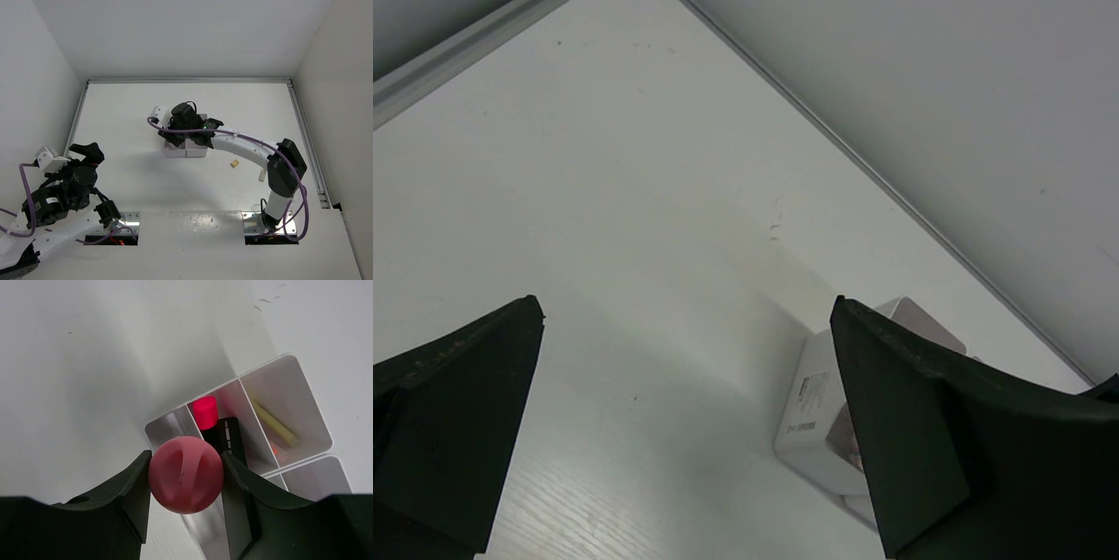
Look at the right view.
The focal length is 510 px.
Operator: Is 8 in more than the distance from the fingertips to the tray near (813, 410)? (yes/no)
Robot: no
